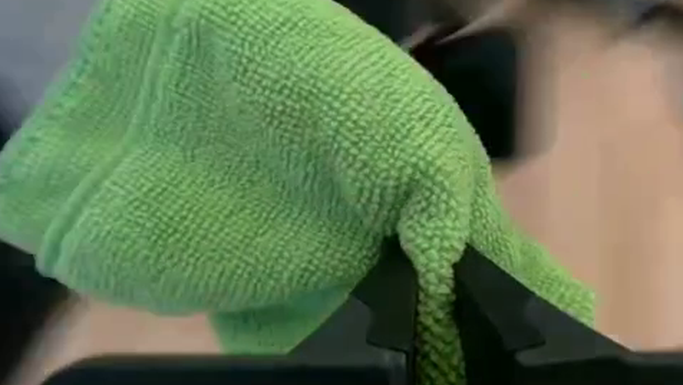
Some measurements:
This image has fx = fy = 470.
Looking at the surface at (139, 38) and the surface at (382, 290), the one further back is the surface at (139, 38).
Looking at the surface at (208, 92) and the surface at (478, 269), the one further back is the surface at (208, 92).
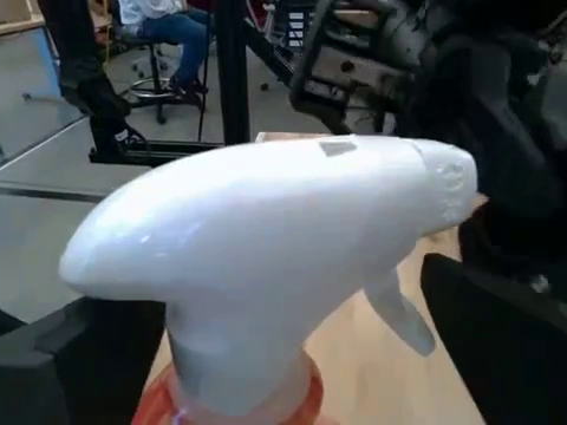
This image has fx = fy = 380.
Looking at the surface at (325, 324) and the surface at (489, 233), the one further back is the surface at (325, 324).
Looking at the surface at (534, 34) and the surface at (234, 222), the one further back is the surface at (534, 34).
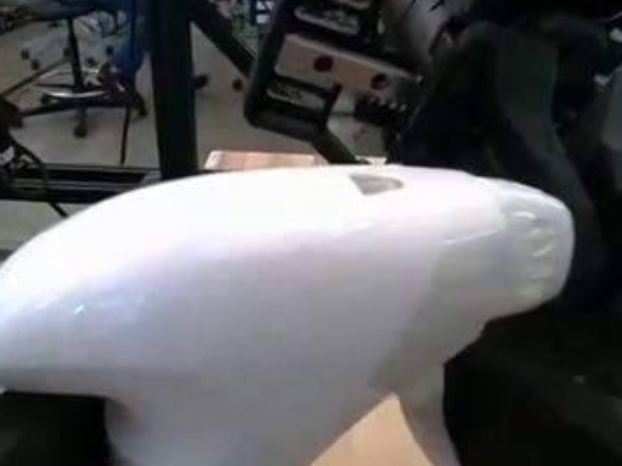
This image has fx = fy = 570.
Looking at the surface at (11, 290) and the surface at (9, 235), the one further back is the surface at (9, 235).
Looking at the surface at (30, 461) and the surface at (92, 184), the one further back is the surface at (92, 184).
